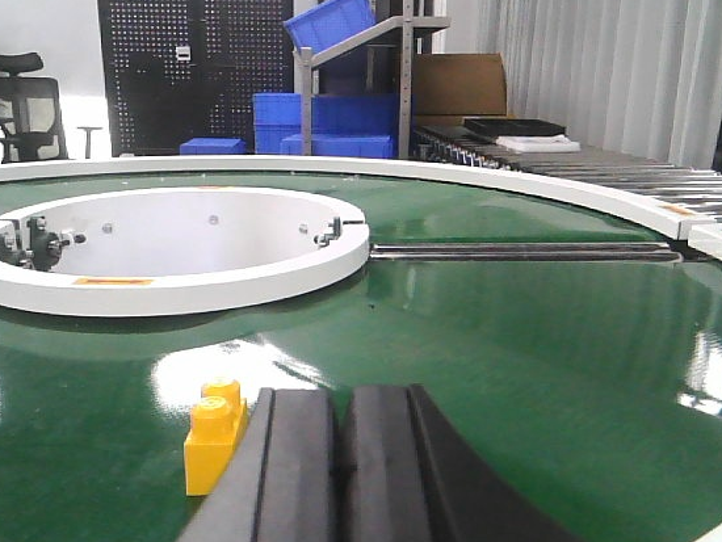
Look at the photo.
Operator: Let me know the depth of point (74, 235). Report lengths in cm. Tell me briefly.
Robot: The camera is separated from point (74, 235) by 112.4 centimetres.
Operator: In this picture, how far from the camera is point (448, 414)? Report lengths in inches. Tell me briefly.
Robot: The camera is separated from point (448, 414) by 20.3 inches.
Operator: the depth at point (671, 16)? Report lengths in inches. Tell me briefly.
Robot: Point (671, 16) sits 96.2 inches from the camera.
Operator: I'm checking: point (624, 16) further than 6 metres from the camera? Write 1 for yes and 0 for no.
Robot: 0
